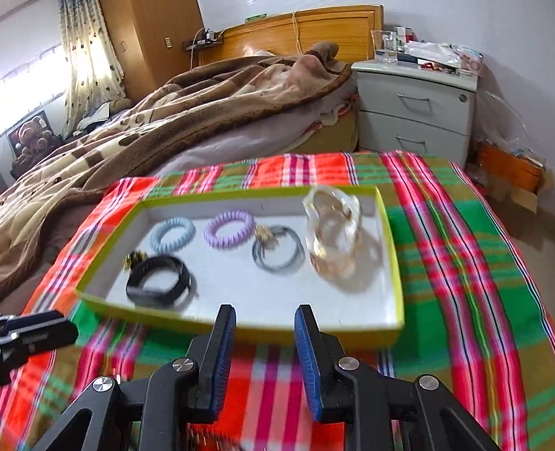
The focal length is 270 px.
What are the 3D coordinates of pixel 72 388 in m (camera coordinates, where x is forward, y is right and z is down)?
(0.148, -0.177, 0.139)

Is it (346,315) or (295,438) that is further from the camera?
(346,315)

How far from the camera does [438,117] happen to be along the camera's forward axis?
64.3 centimetres

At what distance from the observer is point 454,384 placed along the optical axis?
12.4 centimetres

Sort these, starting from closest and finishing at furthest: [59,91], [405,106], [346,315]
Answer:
[346,315] < [405,106] < [59,91]

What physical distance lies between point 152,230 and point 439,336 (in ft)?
1.029

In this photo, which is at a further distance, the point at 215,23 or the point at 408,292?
the point at 215,23

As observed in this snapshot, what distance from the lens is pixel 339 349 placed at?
0.085 m

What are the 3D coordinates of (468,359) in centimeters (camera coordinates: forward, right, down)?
(13.3, 13.5, 8.8)

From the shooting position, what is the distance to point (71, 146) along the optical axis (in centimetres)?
111.3

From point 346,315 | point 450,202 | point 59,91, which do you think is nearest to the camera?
point 346,315

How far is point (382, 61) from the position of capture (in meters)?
0.697

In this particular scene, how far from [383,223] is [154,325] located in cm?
20.8

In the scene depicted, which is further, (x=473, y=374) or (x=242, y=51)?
(x=242, y=51)

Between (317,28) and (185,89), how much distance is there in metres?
0.722

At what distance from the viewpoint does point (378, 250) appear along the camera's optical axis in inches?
8.79

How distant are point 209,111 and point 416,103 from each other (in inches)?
23.34

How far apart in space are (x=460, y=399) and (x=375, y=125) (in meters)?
0.853

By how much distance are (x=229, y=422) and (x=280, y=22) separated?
1.631 metres

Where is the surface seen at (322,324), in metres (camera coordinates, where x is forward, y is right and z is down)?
(0.180, 0.032, 0.070)

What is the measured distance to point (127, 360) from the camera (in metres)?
0.169

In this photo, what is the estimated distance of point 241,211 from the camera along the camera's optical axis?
28.7cm

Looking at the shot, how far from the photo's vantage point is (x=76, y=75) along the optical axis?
1.607 meters
